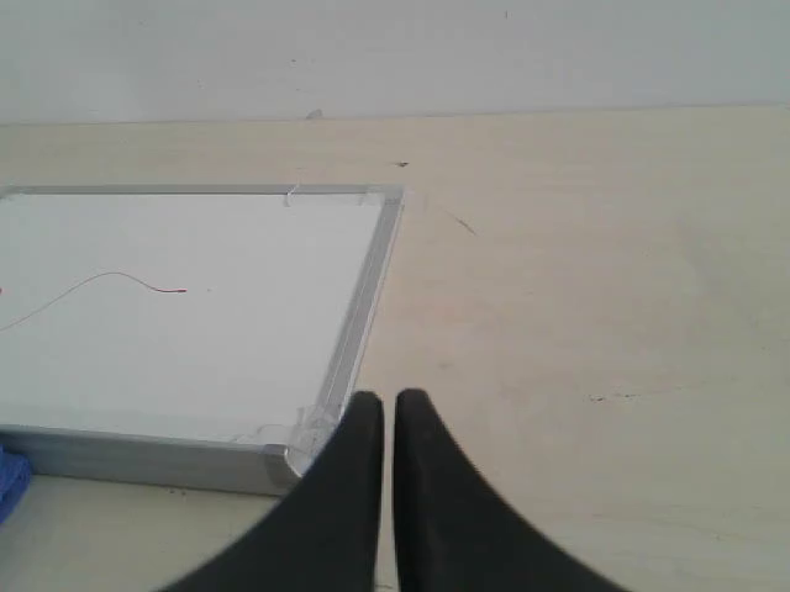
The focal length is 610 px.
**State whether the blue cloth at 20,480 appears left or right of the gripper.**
Left

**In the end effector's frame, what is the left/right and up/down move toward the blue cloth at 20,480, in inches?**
7.5 inches to the left, 5.6 inches down

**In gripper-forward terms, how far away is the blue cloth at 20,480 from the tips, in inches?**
6.3 inches

